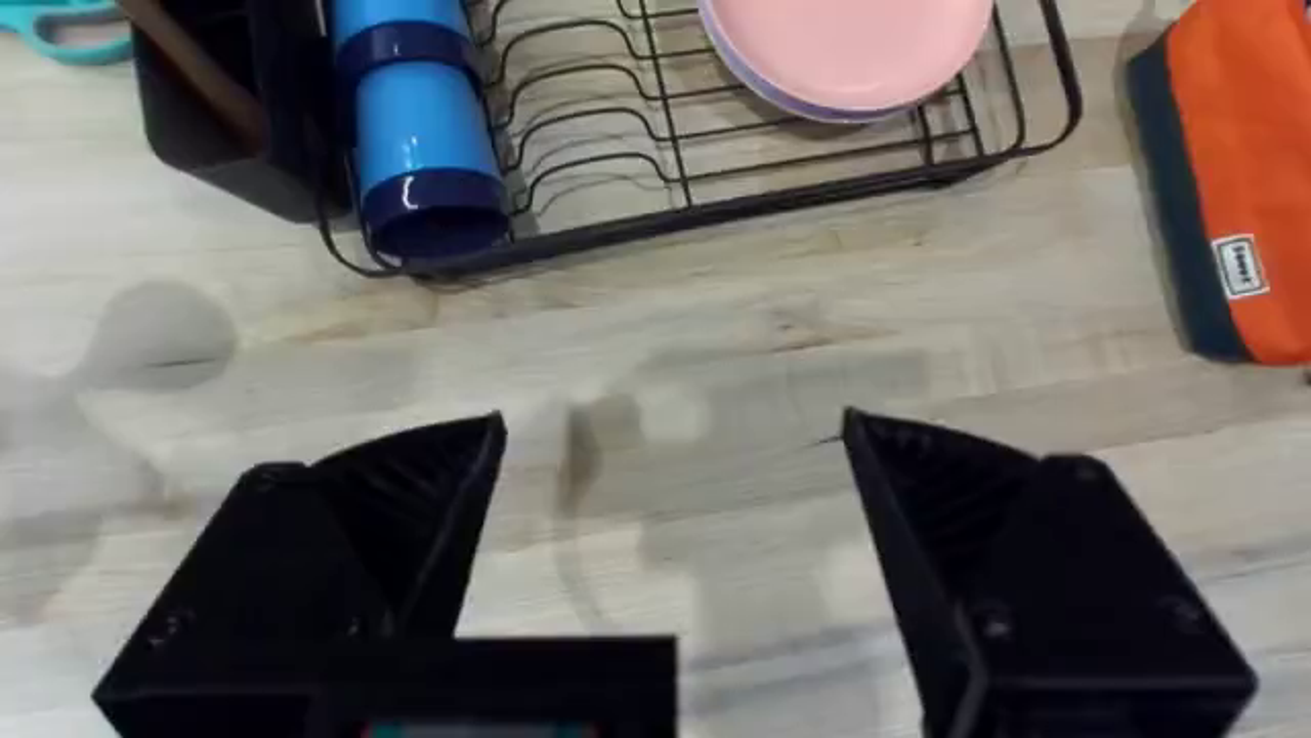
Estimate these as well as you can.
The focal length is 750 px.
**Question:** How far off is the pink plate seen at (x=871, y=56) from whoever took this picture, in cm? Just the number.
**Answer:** 44.3

